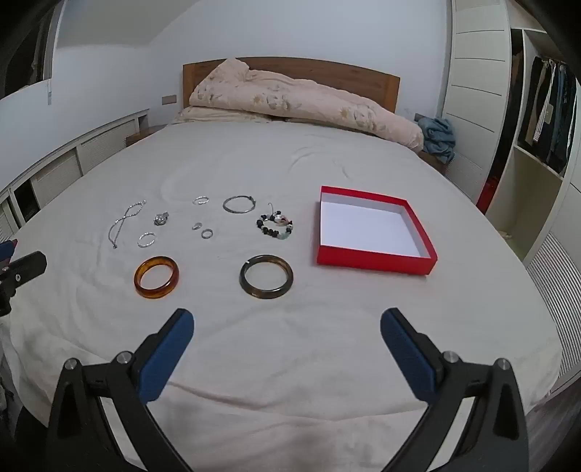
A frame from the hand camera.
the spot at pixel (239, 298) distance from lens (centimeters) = 27
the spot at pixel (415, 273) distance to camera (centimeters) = 32
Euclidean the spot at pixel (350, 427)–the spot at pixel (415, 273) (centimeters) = 26
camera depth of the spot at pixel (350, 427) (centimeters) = 16
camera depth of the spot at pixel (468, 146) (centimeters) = 112
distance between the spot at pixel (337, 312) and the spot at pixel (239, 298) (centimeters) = 13
